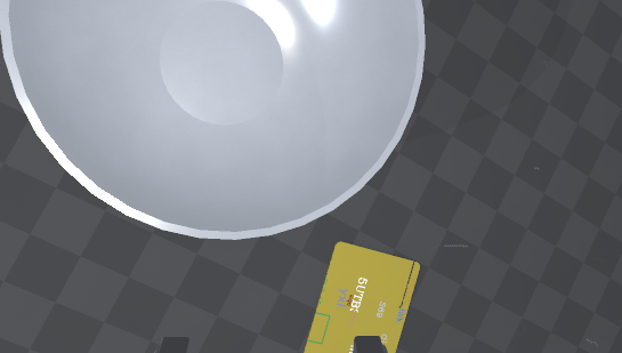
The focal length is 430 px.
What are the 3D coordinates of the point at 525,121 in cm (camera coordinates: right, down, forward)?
(13.0, -3.4, 26.9)

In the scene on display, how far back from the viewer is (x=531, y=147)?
0.889 ft

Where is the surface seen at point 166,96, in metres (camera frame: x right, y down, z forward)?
(-0.071, -0.039, 0.206)

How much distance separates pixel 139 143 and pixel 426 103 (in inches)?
6.19

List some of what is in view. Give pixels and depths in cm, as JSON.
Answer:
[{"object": "bowl", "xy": [213, 54], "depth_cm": 21.2}, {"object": "card", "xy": [353, 310], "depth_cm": 24.3}]

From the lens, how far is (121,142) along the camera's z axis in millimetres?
184

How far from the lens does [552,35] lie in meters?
0.27

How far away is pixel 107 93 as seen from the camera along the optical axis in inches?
7.37

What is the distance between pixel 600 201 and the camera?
28.8 centimetres

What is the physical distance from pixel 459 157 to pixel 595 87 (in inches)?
4.16

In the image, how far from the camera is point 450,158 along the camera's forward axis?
0.26 meters

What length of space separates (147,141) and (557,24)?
0.25m

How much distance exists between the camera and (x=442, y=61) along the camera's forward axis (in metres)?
0.25

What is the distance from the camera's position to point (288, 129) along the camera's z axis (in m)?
0.22
